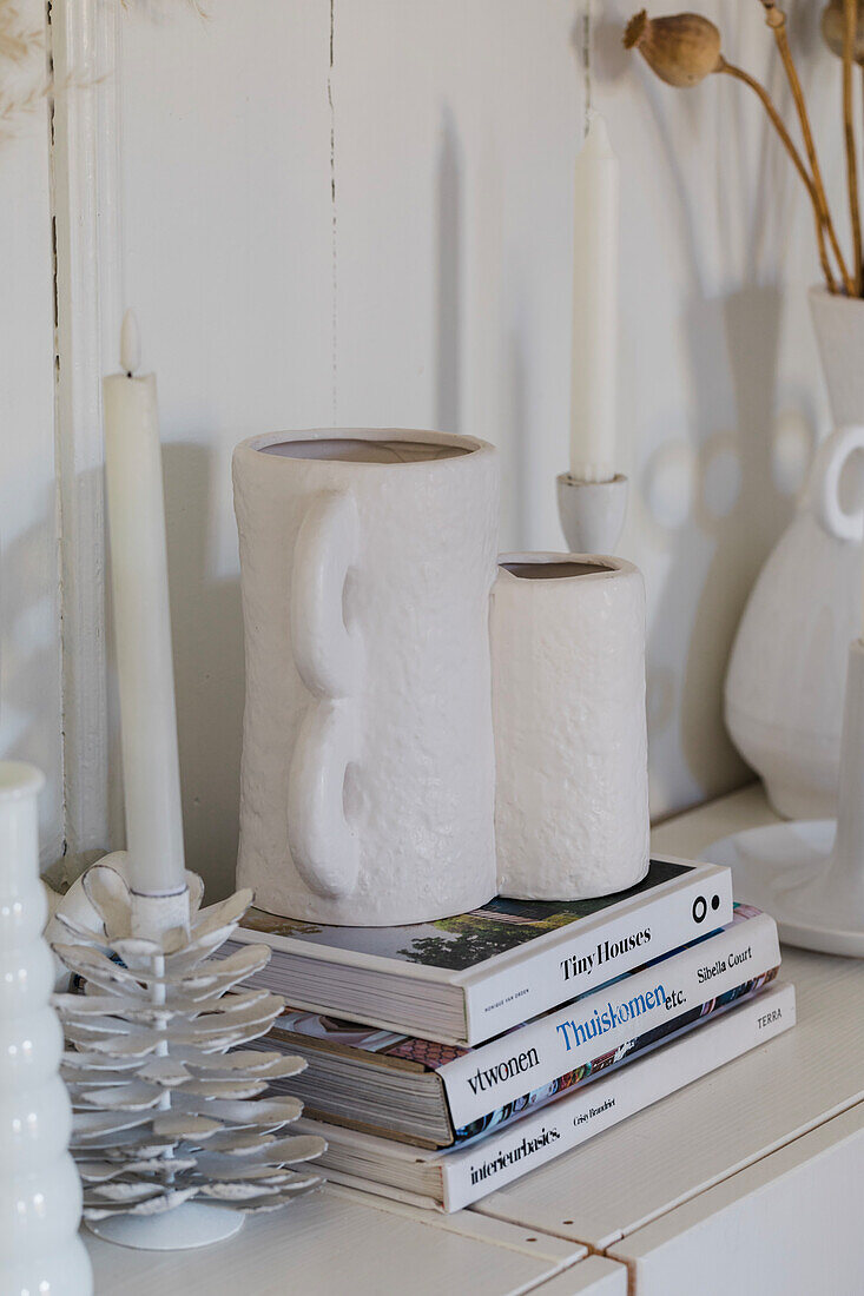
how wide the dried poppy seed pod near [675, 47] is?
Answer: 4 centimetres
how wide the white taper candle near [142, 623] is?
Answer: 2 centimetres
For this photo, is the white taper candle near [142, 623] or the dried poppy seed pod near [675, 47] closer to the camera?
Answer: The white taper candle
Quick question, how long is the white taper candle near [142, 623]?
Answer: 21 centimetres
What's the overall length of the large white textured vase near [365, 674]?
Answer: 20 centimetres
